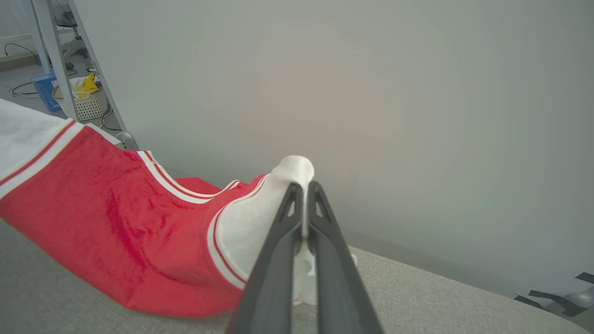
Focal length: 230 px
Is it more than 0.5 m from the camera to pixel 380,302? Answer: No
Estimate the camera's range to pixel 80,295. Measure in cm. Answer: About 20.3 cm
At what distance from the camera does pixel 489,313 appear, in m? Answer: About 0.231 m
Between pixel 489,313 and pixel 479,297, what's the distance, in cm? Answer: About 1.8 cm
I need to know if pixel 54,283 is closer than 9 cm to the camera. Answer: No
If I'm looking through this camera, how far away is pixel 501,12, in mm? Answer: About 224 mm
